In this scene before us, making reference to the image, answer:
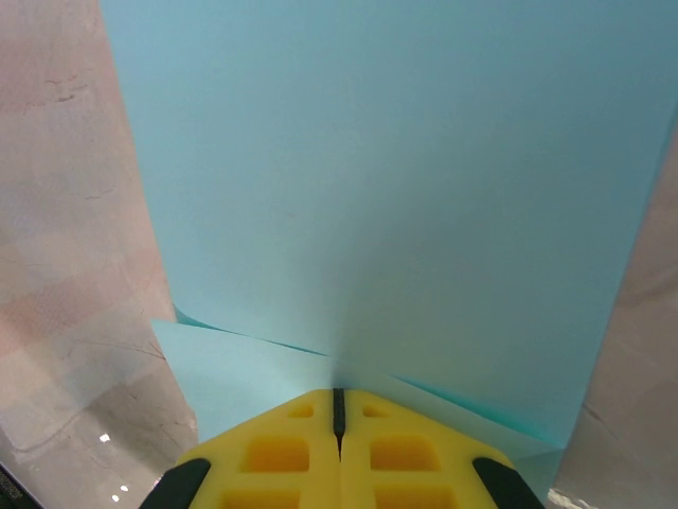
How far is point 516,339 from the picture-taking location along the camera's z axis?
0.066 m

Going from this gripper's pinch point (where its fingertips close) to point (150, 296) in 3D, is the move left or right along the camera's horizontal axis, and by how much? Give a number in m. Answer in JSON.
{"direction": "left", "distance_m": 0.056}

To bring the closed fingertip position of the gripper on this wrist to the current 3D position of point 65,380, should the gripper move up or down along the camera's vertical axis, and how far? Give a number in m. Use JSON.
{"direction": "down", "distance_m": 0.024}

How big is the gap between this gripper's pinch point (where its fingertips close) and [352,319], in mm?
25

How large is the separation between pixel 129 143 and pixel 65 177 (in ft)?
0.132

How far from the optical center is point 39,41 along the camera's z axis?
0.351ft

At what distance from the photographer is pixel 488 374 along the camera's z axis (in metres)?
0.071

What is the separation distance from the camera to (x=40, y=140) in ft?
0.412

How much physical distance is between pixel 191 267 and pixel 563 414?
0.087 meters

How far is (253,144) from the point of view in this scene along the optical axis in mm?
80

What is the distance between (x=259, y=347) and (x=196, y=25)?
71mm

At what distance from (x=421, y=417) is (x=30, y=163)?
0.143m

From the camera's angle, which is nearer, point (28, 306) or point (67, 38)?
point (67, 38)

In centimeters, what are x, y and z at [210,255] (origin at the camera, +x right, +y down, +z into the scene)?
(-3.0, 0.0, 10.0)

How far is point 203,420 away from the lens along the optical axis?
13.3cm

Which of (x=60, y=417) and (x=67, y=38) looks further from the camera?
(x=60, y=417)

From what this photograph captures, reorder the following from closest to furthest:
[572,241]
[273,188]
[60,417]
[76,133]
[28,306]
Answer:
[572,241] → [273,188] → [76,133] → [28,306] → [60,417]

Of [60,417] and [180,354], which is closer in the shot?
[180,354]

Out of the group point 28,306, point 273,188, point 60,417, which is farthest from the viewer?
point 60,417

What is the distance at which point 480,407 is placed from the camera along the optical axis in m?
0.074

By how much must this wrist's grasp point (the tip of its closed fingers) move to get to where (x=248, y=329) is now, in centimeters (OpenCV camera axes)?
(-2.3, -1.7, 1.0)

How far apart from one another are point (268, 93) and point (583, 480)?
0.280 ft

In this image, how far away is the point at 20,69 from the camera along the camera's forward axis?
117 millimetres

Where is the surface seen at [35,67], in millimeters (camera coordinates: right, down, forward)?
(-81, -51, 113)

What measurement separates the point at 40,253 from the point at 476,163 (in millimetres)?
166

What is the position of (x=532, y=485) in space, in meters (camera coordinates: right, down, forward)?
(0.036, 0.041, 0.074)

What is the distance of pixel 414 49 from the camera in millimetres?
58
